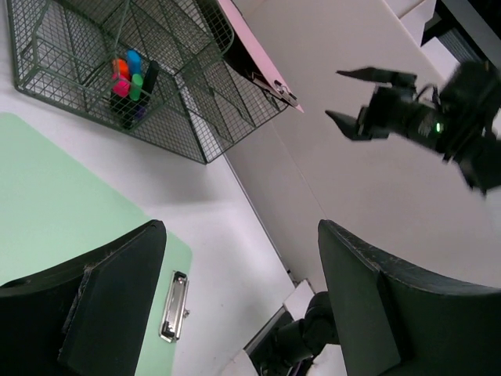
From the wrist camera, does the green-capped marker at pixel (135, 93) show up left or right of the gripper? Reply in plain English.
In this image, the green-capped marker at pixel (135, 93) sits on the gripper's left.
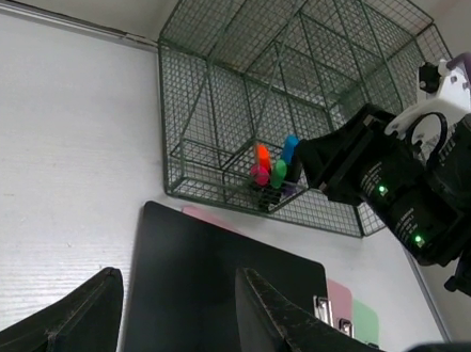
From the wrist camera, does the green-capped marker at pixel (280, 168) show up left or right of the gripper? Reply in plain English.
In this image, the green-capped marker at pixel (280, 168) sits on the gripper's right.
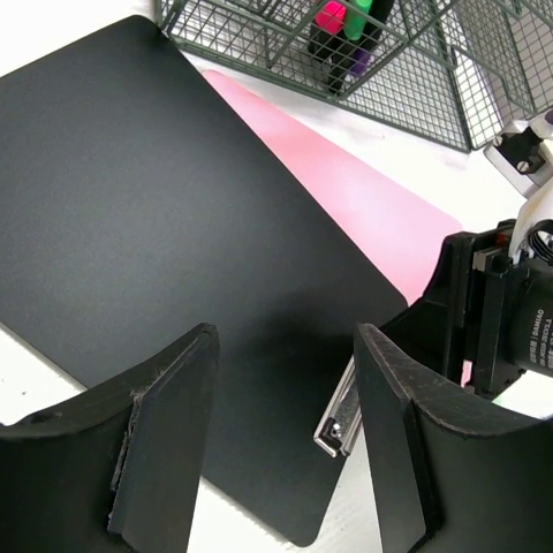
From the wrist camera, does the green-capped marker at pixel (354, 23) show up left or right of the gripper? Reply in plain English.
In this image, the green-capped marker at pixel (354, 23) sits on the gripper's right.
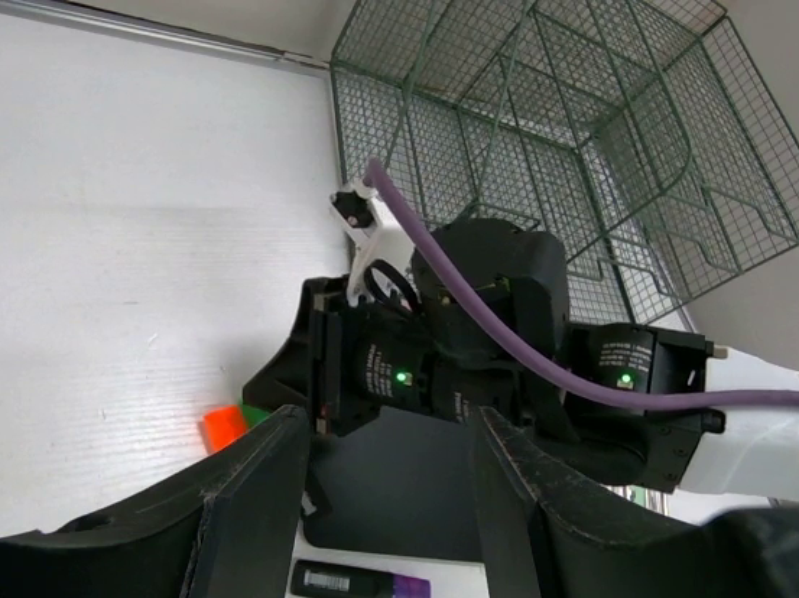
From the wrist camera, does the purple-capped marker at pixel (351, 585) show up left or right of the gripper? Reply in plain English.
In this image, the purple-capped marker at pixel (351, 585) sits on the gripper's left.
